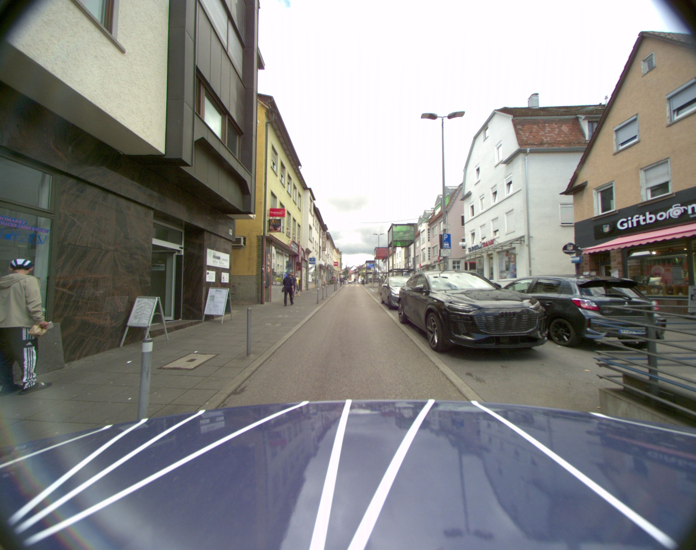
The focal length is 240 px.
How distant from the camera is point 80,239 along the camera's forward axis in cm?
423

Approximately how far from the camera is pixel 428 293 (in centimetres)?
553

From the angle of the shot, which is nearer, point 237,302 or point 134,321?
point 134,321

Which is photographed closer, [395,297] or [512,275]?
[395,297]

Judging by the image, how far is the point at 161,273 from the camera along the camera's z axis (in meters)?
7.54

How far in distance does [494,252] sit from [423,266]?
74.1 feet

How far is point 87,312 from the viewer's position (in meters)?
4.36

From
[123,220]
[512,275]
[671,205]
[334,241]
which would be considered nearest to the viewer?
[123,220]

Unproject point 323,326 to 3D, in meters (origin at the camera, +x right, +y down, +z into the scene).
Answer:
(-0.86, 1.66, 8.29)

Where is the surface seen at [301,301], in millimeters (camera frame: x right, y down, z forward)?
(-2988, 1501, 15139)

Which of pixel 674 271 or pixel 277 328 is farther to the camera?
pixel 674 271

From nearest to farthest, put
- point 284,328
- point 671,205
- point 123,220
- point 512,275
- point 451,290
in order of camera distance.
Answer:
point 123,220, point 451,290, point 284,328, point 671,205, point 512,275

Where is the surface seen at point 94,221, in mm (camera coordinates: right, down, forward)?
(-4674, -1032, 4492)

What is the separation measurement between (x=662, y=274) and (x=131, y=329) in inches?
727

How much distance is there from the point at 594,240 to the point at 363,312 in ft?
40.8

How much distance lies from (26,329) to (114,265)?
2.12m

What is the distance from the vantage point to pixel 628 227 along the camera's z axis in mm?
10826

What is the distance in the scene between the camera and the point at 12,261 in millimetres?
5192

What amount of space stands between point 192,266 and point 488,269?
75.5 ft

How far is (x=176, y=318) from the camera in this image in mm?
7425

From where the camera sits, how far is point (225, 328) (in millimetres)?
7618

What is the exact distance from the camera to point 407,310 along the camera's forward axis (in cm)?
682

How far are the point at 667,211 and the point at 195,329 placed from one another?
57.9 ft
